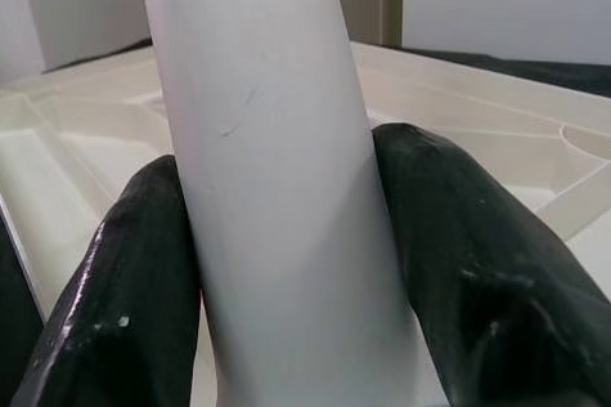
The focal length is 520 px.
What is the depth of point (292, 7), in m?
0.082
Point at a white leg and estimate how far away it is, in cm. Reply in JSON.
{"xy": [309, 313], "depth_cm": 7.7}
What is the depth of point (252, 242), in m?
0.077
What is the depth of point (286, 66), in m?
0.080
